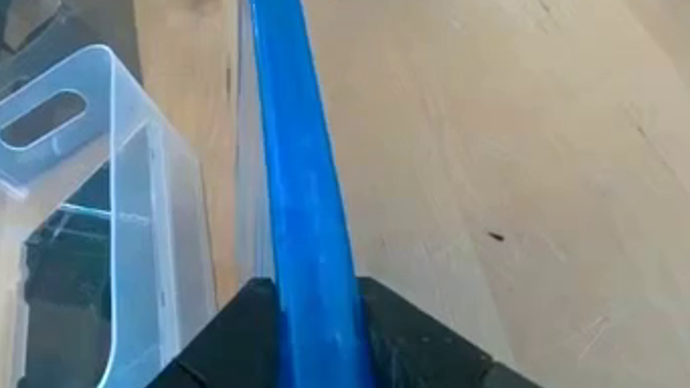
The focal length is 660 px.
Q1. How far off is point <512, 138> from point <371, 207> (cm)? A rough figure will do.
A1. About 7 centimeters.

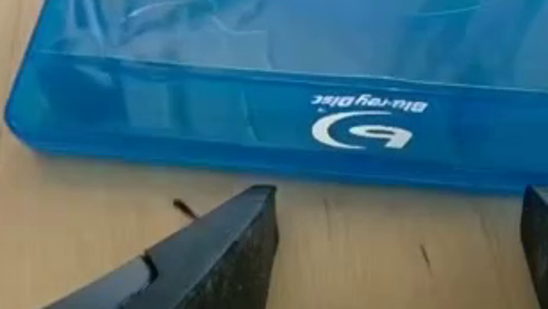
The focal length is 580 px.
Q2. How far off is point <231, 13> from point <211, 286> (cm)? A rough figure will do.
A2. About 6 centimeters.

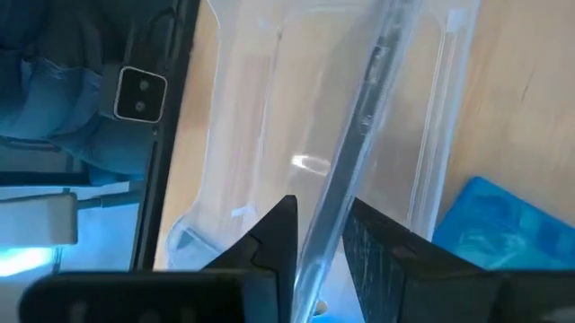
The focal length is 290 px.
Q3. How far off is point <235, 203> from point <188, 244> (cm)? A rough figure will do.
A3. About 6 centimeters.

